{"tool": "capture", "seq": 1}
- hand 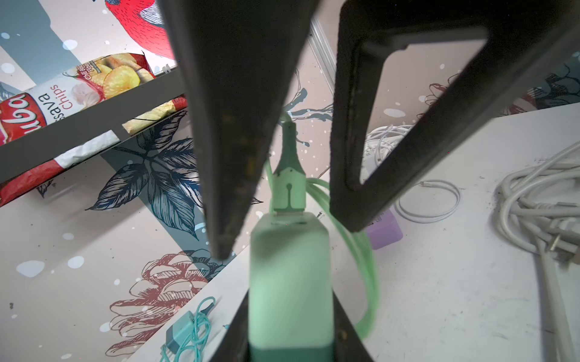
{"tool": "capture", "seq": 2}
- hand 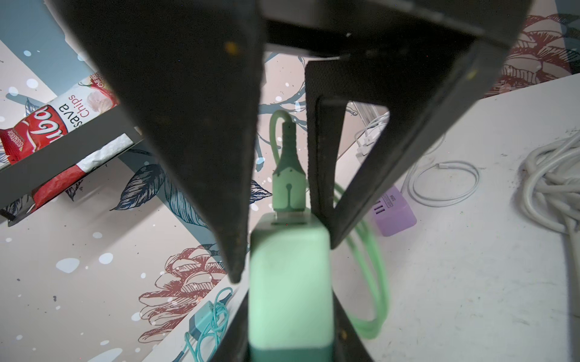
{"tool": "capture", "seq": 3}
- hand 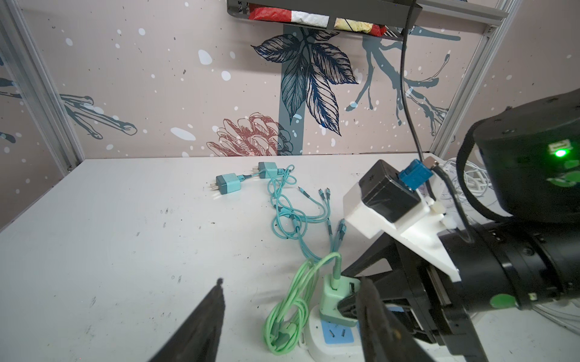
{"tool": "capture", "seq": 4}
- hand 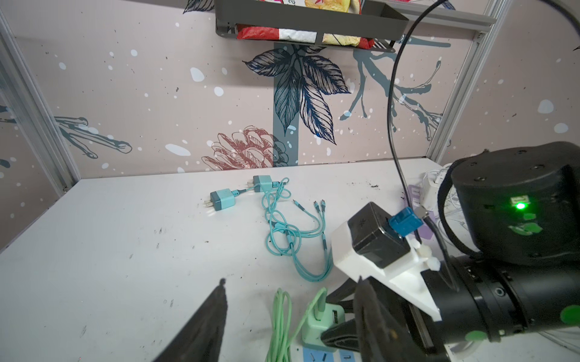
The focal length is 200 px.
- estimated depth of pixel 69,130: 50 centimeters.
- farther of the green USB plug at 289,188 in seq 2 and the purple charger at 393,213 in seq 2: The purple charger.
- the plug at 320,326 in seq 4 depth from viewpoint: 20 centimeters.
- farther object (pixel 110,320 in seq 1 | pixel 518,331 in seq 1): Pixel 110,320 in seq 1.
